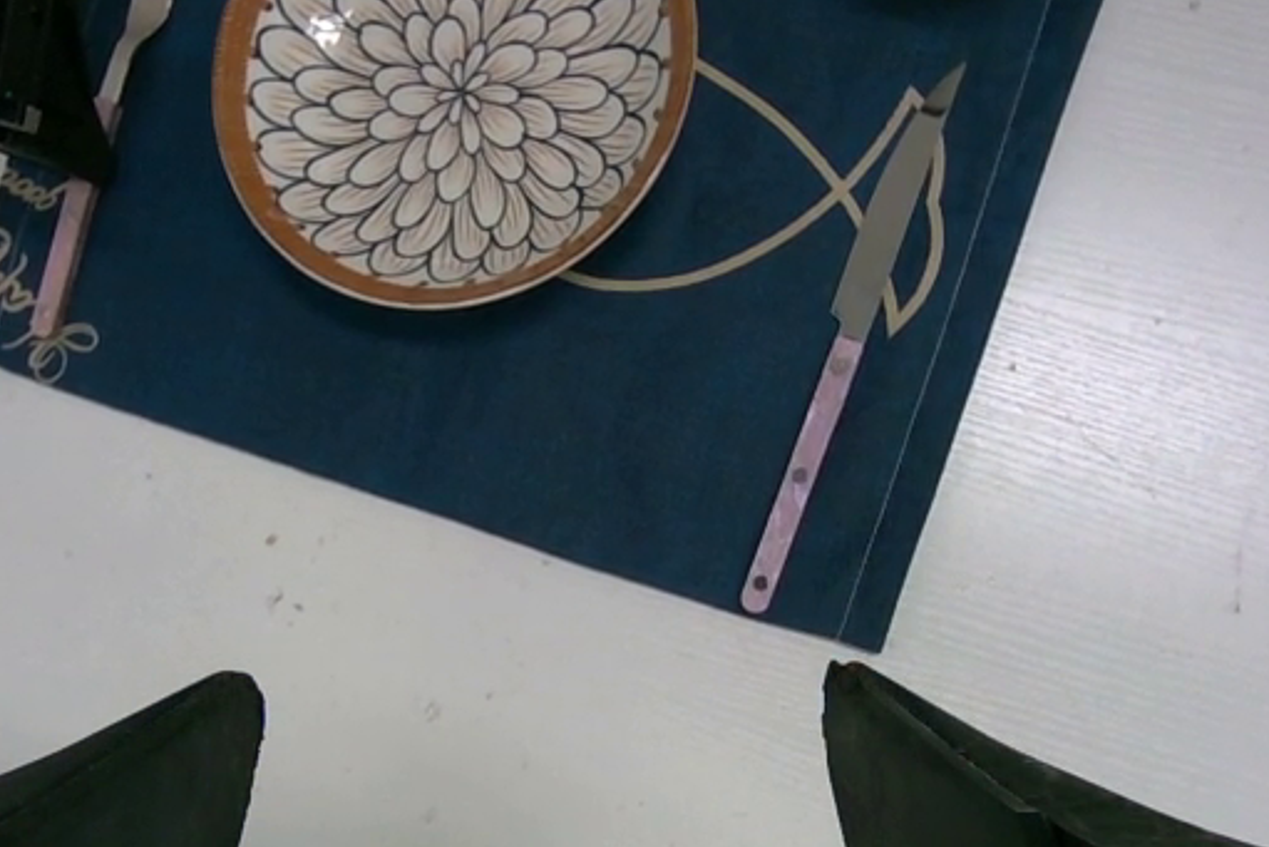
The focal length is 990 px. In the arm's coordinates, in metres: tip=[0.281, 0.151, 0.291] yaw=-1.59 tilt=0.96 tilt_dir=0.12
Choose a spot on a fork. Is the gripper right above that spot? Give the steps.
Fork: at (63, 254)
Spot straight below the gripper: (685, 653)
Gap right in the image ≈ -0.293 m
Gap up in the image ≈ 0.192 m
Image right, in the arm's axes = (cos(yaw), sin(yaw)) = (cos(-1.59), sin(-1.59)) = (-0.019, -1.000)
Image up, in the arm's axes = (-sin(yaw), cos(yaw)) = (1.000, -0.019)
Move = gap right × image right + gap up × image up = -0.293 × (-0.019, -1.000) + 0.192 × (1.000, -0.019) = (0.198, 0.289) m
New position = tip + move = (0.281, 0.151) + (0.198, 0.289) = (0.479, 0.440) m
Distance to move = √(0.198² + 0.289²) = 0.350 m
Lined up (within 0.02 m)? 0.350 ≥ 0.02, so no
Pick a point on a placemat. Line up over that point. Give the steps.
Placemat: at (604, 418)
Spot straight below the gripper: (685, 653)
Gap right in the image ≈ -0.032 m
Gap up in the image ≈ 0.098 m
Image right, in the arm's axes = (cos(yaw), sin(yaw)) = (cos(-1.59), sin(-1.59)) = (-0.019, -1.000)
Image up, in the arm's axes = (-sin(yaw), cos(yaw)) = (1.000, -0.019)
Move = gap right × image right + gap up × image up = -0.032 × (-0.019, -1.000) + 0.098 × (1.000, -0.019) = (0.099, 0.030) m
New position = tip + move = (0.281, 0.151) + (0.099, 0.030) = (0.380, 0.181) m
Distance to move = √(0.099² + 0.030²) = 0.103 m
Lined up to begin with (within 0.02 m)? 0.103 ≥ 0.02, so no
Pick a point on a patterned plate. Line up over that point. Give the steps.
Patterned plate: at (445, 125)
Spot straight below the gripper: (685, 653)
Gap right in the image ≈ -0.097 m
Gap up in the image ≈ 0.228 m
Image right, in the arm's axes = (cos(yaw), sin(yaw)) = (cos(-1.59), sin(-1.59)) = (-0.019, -1.000)
Image up, in the arm's axes = (-sin(yaw), cos(yaw)) = (1.000, -0.019)
Move = gap right × image right + gap up × image up = -0.097 × (-0.019, -1.000) + 0.228 × (1.000, -0.019) = (0.230, 0.093) m
New position = tip + move = (0.281, 0.151) + (0.230, 0.093) = (0.511, 0.244) m
Distance to move = √(0.230² + 0.093²) = 0.248 m
Lined up to begin with (within 0.02 m)? 0.248 ≥ 0.02, so no
